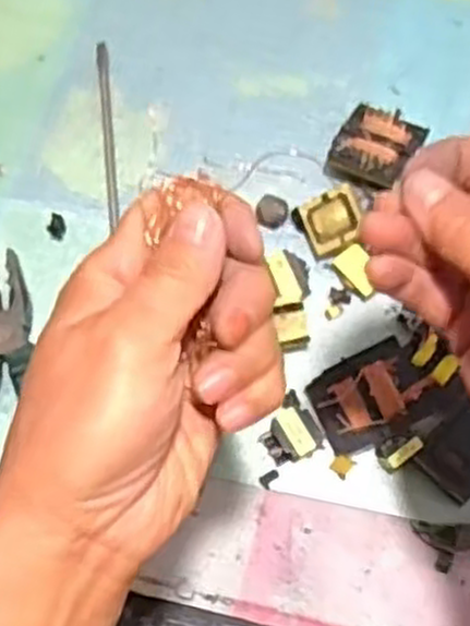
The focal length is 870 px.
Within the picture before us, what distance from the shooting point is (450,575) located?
47.5cm

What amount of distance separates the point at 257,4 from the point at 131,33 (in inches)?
3.52

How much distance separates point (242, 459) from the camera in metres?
0.500

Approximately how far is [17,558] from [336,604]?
0.268 m

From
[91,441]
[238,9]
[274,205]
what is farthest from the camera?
[238,9]

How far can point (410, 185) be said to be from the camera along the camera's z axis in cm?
31.0

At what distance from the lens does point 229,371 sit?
28.6 centimetres

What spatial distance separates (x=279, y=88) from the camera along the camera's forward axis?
1.915 feet

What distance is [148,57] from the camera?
0.592m

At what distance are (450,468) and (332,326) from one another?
0.112m

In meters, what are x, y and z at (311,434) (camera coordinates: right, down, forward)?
(0.044, 0.070, 0.494)

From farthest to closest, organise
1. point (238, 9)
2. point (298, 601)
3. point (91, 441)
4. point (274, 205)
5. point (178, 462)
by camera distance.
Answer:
point (238, 9) → point (274, 205) → point (298, 601) → point (178, 462) → point (91, 441)

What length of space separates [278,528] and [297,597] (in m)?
0.039

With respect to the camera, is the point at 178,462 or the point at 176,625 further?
the point at 176,625

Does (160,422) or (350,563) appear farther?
(350,563)

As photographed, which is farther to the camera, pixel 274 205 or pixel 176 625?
pixel 274 205

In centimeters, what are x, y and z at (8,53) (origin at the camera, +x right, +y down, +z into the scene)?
(-15.0, -17.3, 59.5)

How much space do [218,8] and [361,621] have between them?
41.2cm

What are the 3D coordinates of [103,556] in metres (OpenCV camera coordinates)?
(-0.040, 0.074, 0.265)

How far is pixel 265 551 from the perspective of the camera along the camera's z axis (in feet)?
1.587

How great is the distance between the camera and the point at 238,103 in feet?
1.906

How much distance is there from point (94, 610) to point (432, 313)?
0.159 meters

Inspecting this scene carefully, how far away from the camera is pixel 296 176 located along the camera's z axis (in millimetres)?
557
